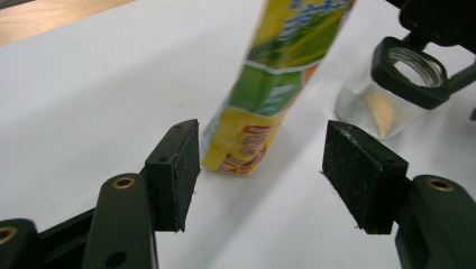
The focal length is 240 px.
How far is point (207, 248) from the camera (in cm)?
18.3
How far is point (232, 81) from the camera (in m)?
0.28
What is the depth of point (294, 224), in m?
0.21
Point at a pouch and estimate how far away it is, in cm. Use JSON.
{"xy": [275, 84], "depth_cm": 13.3}
